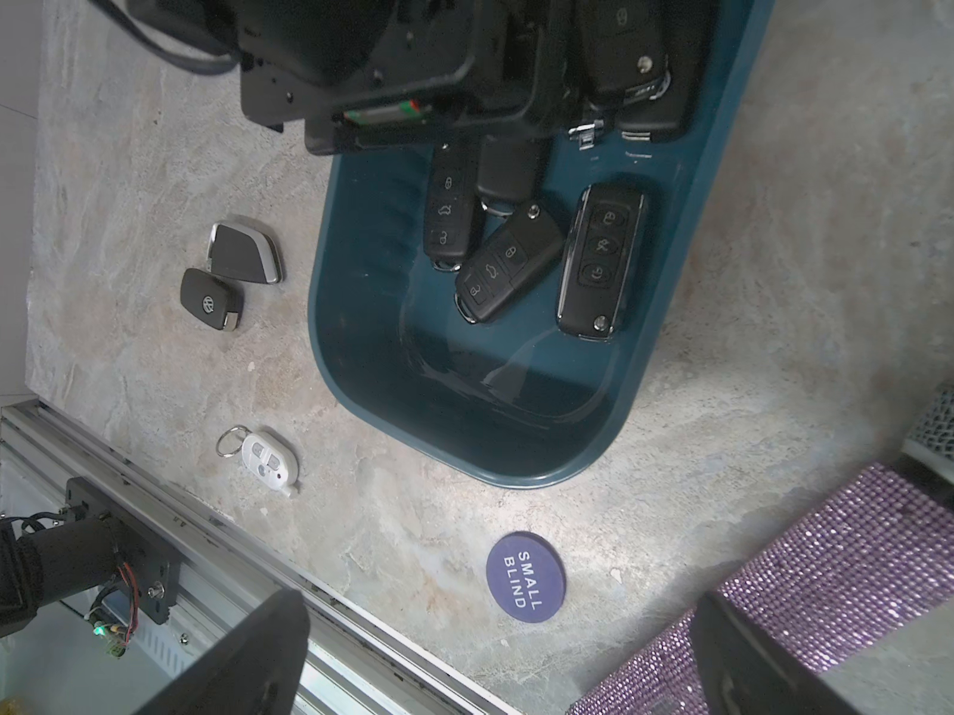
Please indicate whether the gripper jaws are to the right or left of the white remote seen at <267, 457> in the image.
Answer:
right
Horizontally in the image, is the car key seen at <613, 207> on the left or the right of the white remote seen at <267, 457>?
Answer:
right
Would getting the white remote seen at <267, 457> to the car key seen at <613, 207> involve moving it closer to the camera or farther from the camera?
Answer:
closer
